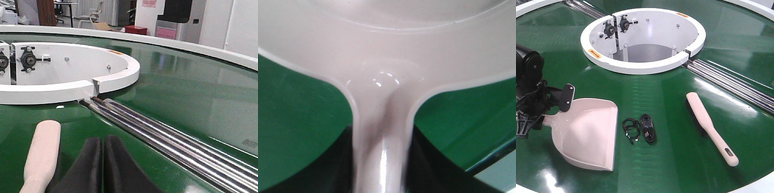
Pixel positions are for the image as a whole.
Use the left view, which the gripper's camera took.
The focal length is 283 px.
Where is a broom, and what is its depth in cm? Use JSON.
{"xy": [42, 156], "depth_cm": 34.9}
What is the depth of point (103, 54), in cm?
109.6
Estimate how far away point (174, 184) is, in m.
0.41
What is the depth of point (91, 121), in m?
0.58
